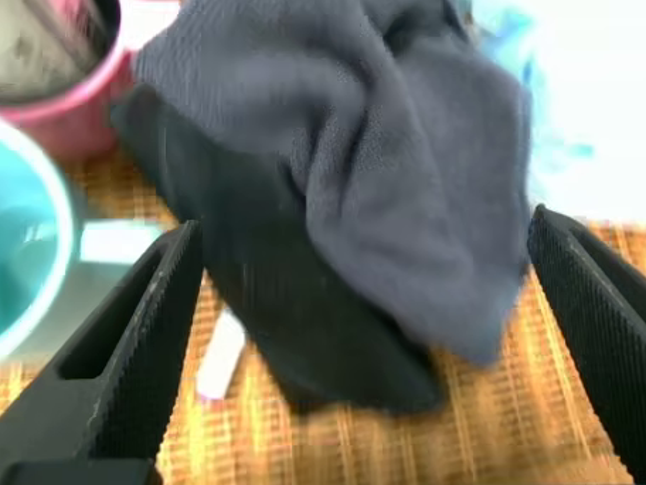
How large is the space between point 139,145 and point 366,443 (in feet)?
0.537

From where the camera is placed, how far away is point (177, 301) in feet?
0.331

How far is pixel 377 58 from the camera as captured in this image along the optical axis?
0.121 metres

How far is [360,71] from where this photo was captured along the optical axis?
0.407 feet

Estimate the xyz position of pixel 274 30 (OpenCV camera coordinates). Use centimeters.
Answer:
(-1.3, -5.4, 11.8)

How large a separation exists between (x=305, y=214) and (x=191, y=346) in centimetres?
10.4

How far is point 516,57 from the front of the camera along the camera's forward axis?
0.144 metres

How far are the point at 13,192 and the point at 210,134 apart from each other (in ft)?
0.351

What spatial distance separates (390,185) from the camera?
138 mm

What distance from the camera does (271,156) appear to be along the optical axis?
138mm

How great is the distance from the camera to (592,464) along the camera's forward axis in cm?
22.3

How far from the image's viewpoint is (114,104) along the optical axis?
0.158 metres

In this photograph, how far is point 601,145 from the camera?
14.9 cm

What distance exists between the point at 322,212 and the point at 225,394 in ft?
0.368

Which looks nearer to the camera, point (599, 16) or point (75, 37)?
point (599, 16)

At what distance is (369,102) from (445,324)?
0.073m

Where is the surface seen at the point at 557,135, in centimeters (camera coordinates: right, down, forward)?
(7.6, -3.5, 14.8)

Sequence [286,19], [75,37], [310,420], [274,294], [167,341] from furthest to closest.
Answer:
[310,420] → [75,37] → [274,294] → [286,19] → [167,341]

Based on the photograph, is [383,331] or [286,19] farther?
[383,331]

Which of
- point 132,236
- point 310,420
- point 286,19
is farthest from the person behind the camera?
point 310,420

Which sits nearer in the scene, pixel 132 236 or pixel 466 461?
pixel 132 236

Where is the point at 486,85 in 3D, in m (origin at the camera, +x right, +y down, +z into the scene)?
(0.051, -0.048, 0.140)
